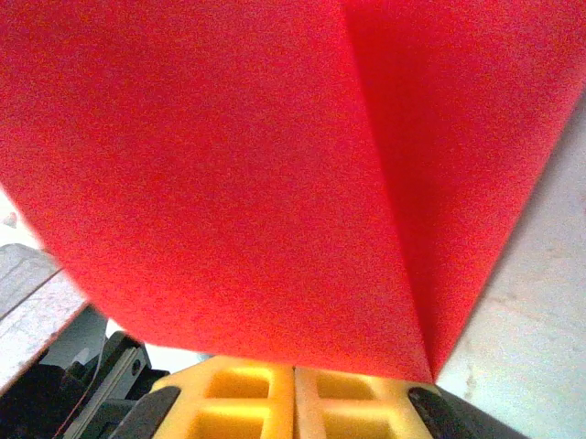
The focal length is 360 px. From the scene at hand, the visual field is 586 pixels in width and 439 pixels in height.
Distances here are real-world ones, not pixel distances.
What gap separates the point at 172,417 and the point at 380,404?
3.4 cm

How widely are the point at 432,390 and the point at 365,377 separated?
0.013 m

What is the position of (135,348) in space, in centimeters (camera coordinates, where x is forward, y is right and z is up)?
(14.3, -6.2, -5.2)

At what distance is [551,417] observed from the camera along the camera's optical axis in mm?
51

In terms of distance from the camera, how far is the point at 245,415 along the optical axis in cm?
5.9

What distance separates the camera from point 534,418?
0.053m

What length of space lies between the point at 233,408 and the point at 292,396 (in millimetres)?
11

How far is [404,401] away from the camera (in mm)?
60

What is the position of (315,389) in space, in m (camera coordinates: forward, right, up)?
(0.064, 0.004, -0.030)

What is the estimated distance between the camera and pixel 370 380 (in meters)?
0.070

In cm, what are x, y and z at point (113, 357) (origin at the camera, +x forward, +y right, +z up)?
(13.5, -6.7, -5.2)

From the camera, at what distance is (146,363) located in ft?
0.486

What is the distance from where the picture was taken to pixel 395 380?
0.219ft

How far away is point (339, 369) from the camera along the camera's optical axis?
0.234 feet

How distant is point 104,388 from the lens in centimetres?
12.5
